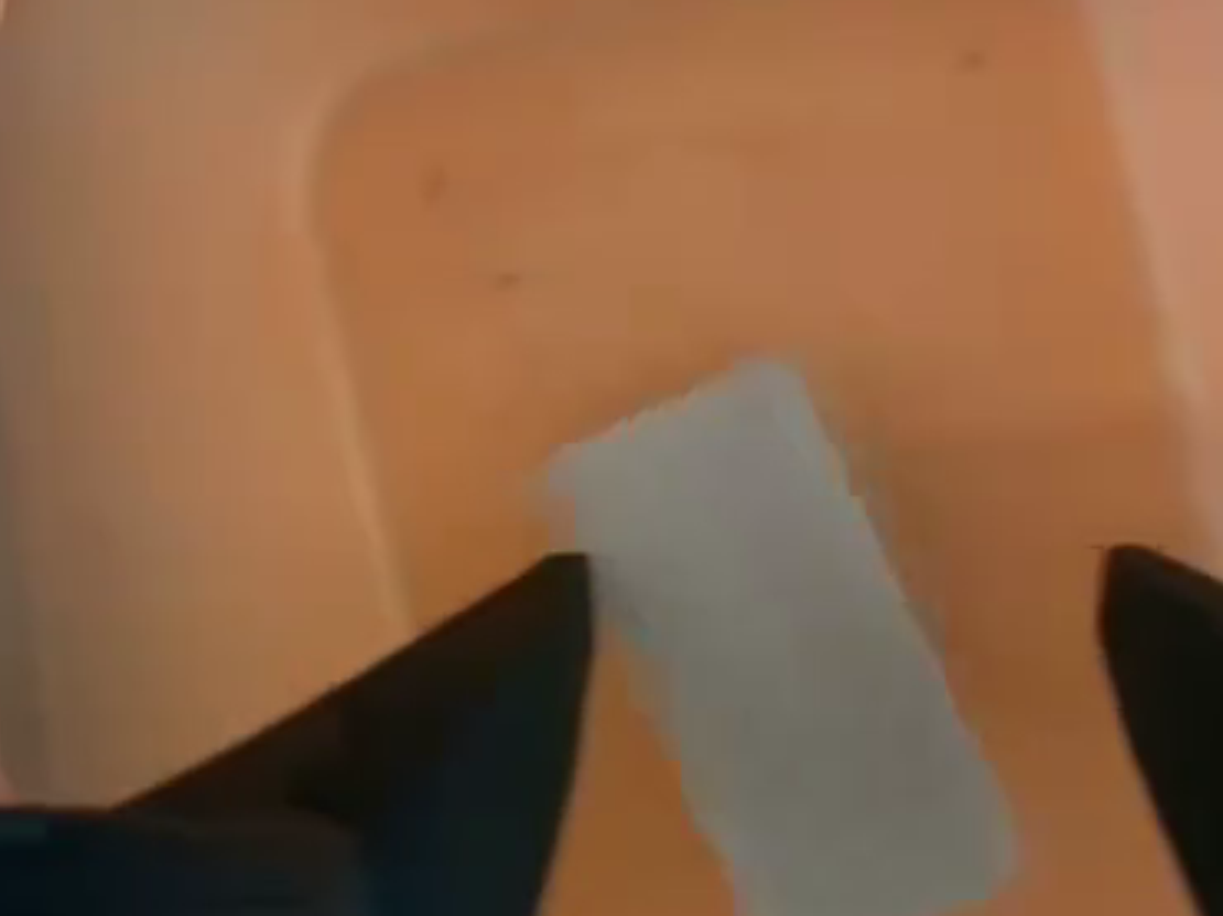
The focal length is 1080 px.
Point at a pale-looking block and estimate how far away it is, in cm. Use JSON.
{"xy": [785, 649], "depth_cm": 12.6}
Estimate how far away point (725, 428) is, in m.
0.13
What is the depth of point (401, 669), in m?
0.08
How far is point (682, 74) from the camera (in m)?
0.14
